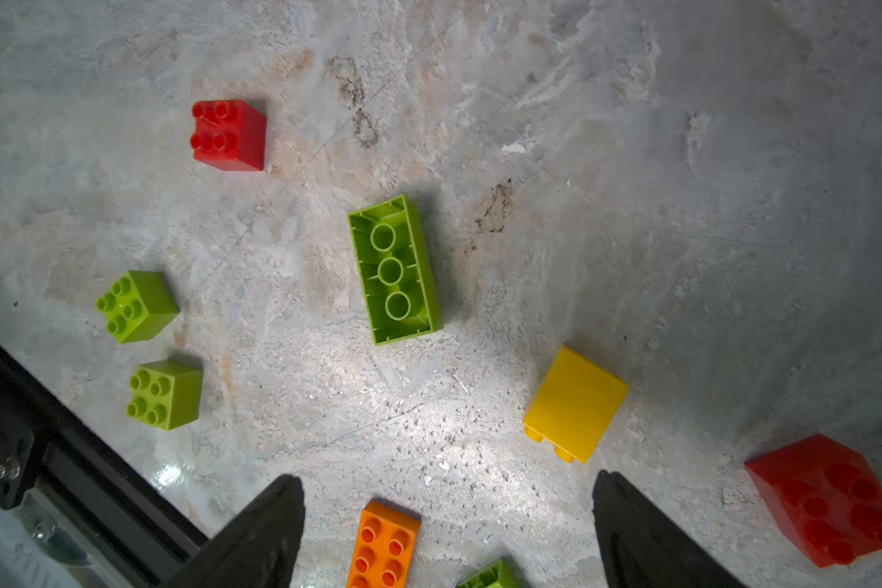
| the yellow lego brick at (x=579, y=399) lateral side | Right. |
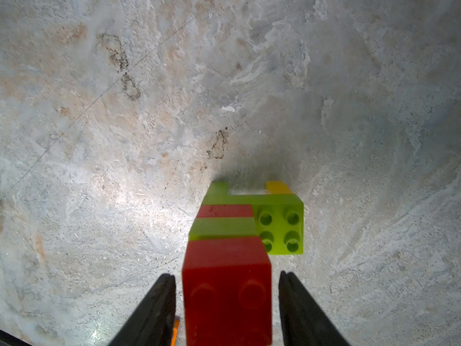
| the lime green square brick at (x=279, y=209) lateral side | Right. |
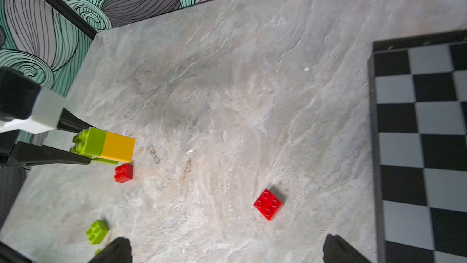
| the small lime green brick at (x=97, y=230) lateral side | Left. |
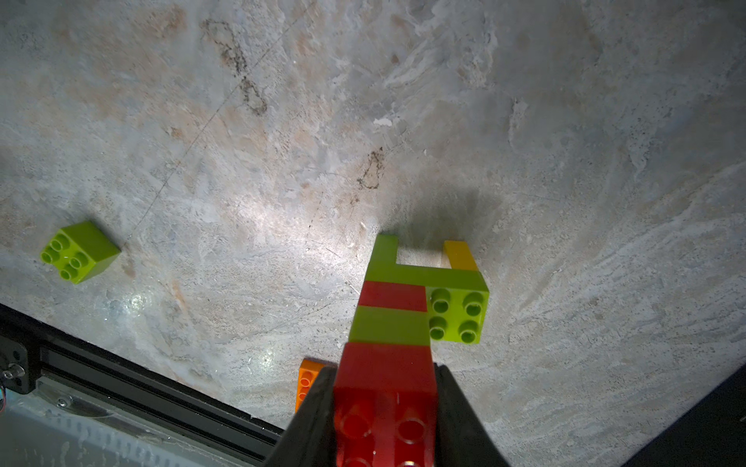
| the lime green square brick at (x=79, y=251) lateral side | Left. |
